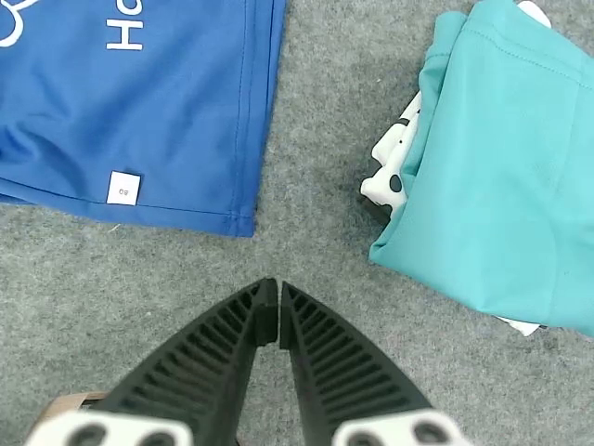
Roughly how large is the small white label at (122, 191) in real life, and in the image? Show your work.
Actual span ~ 1.6 cm
Endpoints: (121, 203), (126, 174)
Span in pixels = sqrt((126 - 121)**2 + (203 - 174)**2) = 29 px
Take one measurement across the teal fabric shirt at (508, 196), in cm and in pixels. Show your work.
Actual span ~ 16.3 cm
Endpoints: (477, 310), (555, 32)
Span in pixels = sqrt((555 - 477)**2 + (310 - 32)**2) = 289 px
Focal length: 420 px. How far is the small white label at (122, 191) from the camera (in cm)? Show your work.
Distance = focal length * actual span / span in pixels = 420 * 1.6 / 29 = 23.2 cm
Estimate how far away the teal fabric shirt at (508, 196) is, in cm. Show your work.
Distance = focal length * actual span / span in pixels = 420 * 16.3 / 289 = 23.7 cm
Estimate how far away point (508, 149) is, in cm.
23.3
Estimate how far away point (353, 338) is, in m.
0.105
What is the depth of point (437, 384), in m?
0.283
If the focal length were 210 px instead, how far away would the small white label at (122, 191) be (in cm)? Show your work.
Distance = focal length * actual span / span in pixels = 210 * 1.6 / 29 = 11.6 cm
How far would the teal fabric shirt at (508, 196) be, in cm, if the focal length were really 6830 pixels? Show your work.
Distance = focal length * actual span / span in pixels = 6830 * 16.3 / 289 = 385.2 cm
